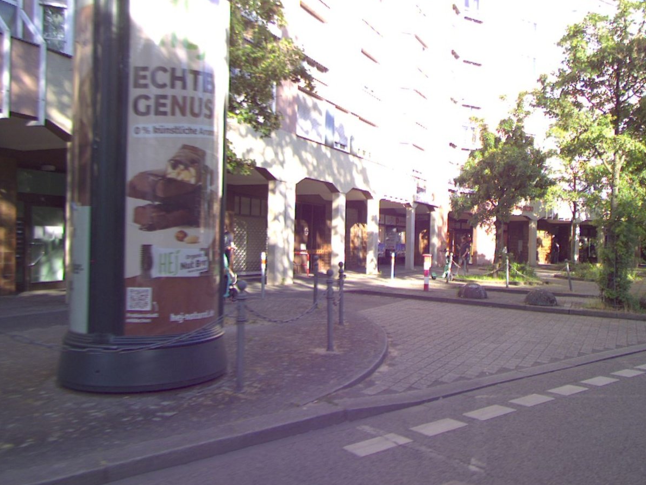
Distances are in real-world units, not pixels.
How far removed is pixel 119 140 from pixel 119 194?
0.48 meters

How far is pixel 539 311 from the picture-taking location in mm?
11803

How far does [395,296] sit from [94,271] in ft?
32.4

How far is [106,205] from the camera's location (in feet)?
16.7

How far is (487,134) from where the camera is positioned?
20314mm

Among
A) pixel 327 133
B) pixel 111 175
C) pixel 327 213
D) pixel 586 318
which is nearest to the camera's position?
pixel 111 175

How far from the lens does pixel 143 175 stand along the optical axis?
16.9 ft

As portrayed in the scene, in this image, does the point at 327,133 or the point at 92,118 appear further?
the point at 327,133

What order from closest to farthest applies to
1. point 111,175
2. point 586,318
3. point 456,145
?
point 111,175 < point 586,318 < point 456,145

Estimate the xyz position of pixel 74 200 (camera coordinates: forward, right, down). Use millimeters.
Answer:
(5448, -2401, -386)

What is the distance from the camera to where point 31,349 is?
679 centimetres

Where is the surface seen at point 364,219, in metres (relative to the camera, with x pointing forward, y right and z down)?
(27.73, 2.16, -1.12)

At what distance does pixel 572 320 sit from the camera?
1065 centimetres

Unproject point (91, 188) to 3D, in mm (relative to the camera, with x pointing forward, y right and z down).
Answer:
(5174, -2129, -478)

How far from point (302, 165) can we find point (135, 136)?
42.6 ft

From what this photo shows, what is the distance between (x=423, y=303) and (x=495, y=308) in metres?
1.70

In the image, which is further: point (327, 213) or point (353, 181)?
point (327, 213)

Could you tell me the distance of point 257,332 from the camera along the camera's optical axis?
26.5 feet

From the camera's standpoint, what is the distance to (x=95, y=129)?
519 cm

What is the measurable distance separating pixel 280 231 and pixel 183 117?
11.7 metres

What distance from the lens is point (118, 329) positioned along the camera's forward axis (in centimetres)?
510

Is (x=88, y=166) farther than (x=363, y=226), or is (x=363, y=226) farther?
(x=363, y=226)

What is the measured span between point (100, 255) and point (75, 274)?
449mm
